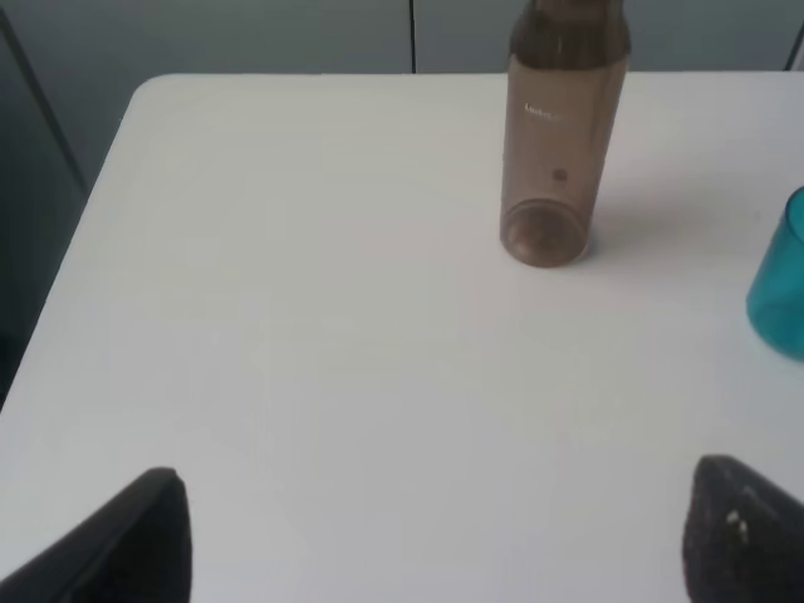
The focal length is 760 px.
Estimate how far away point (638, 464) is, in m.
0.43
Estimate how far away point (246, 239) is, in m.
0.54
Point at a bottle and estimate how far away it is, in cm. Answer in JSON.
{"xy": [562, 131], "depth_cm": 43.5}
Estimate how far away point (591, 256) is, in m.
0.53
